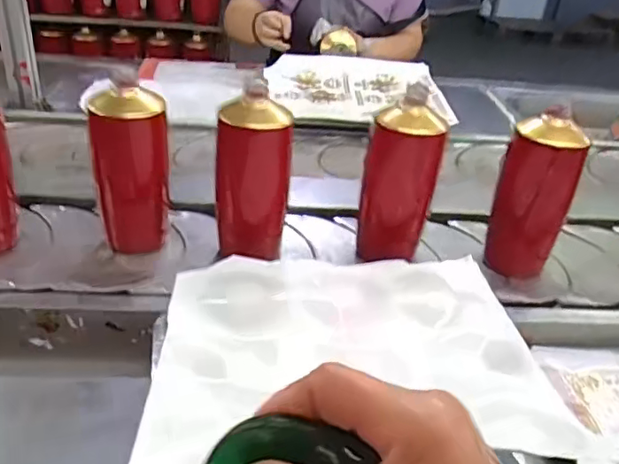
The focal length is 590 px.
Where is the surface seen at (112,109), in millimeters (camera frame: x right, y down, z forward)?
(-200, -125, 594)

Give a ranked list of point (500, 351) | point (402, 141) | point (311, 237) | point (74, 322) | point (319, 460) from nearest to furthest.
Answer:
1. point (319, 460)
2. point (500, 351)
3. point (74, 322)
4. point (402, 141)
5. point (311, 237)

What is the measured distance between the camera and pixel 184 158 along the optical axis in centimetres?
91.3

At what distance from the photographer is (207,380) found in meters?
0.457

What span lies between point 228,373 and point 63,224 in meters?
0.360

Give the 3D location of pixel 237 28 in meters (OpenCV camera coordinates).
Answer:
(-0.180, -0.509, 1.466)

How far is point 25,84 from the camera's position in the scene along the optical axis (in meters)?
1.026

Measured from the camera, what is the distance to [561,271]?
73.2 cm

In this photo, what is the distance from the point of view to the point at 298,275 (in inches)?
23.54

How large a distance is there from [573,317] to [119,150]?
0.508 meters

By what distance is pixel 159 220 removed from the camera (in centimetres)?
67.7

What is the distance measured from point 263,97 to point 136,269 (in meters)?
0.238

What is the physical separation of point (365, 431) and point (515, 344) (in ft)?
1.142

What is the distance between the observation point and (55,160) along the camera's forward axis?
35.14 inches

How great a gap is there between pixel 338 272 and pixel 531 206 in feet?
0.792

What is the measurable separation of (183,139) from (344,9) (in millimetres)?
661

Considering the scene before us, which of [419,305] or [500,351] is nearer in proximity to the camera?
[500,351]

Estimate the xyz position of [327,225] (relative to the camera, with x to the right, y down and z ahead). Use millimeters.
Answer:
(23, -9, 762)

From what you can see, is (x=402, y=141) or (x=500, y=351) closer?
(x=500, y=351)

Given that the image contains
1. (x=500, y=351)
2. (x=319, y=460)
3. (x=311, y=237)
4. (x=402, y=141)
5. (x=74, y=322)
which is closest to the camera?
(x=319, y=460)

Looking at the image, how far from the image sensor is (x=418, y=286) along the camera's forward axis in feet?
1.939

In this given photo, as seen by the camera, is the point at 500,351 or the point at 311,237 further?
the point at 311,237

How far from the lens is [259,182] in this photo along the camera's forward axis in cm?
62.7
